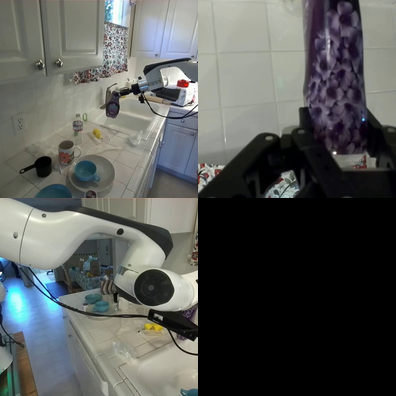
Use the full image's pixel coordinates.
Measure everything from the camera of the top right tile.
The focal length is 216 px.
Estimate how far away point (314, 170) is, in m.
0.09
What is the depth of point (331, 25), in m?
0.14
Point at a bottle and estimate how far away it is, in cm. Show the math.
Pixel: (335, 59)
Edge pixels: (305, 72), (363, 68)
Size in the image = √((363 − 305)² + (72 − 68)²) = 58 px
Actual size ≈ 3.7 cm
Distance = focal length × actual size ÷ size in the image = 216 × 3.7 ÷ 58 = 13.8 cm
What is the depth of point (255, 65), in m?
0.45
